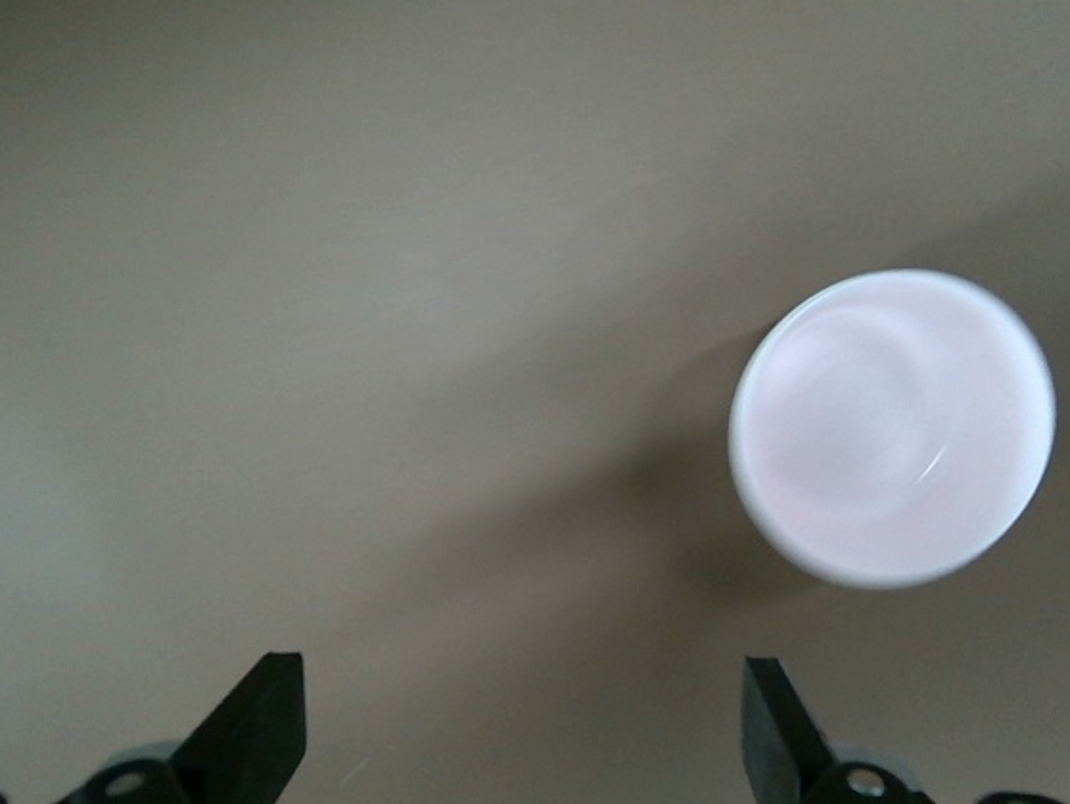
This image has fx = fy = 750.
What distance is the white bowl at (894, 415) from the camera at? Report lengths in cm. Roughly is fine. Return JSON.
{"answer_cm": 32}

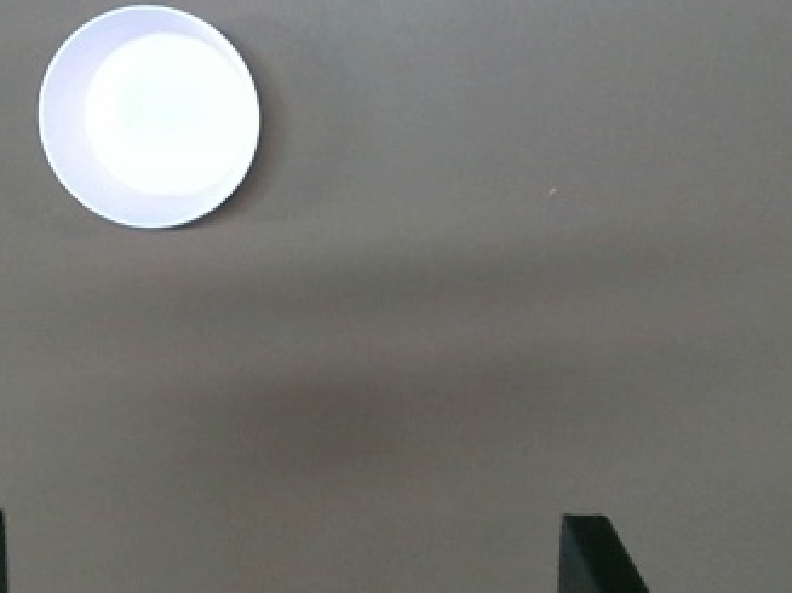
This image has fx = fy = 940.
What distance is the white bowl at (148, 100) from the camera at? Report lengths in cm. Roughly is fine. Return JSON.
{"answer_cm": 54}

